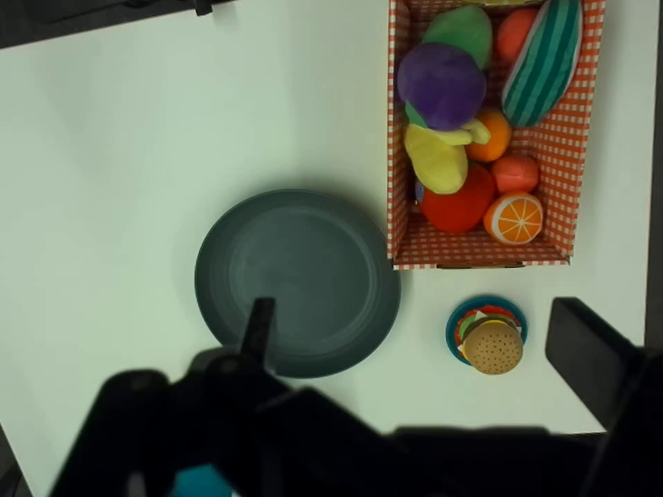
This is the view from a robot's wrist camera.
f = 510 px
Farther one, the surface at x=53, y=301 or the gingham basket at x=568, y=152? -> the surface at x=53, y=301
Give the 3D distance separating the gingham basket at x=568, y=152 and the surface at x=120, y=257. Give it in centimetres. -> 53.8 cm
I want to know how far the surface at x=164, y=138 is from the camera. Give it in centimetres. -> 59.7 cm
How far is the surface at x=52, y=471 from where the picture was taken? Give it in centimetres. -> 78.8 cm
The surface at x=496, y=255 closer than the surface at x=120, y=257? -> yes
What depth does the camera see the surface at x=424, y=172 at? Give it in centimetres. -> 48.5 cm
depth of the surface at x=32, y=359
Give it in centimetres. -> 71.5 cm
